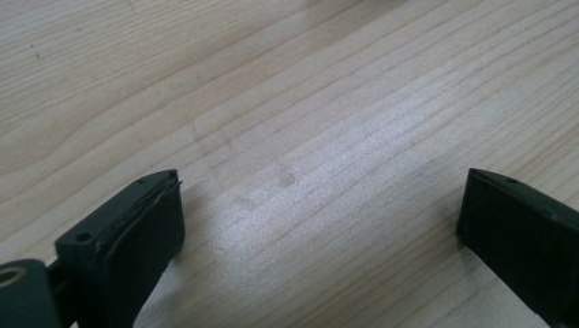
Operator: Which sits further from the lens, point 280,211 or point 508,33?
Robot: point 508,33
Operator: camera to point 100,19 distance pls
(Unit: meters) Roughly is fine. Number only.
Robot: 0.13
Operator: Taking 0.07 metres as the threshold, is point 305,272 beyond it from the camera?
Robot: yes
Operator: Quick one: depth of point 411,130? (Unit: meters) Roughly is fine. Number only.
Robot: 0.11
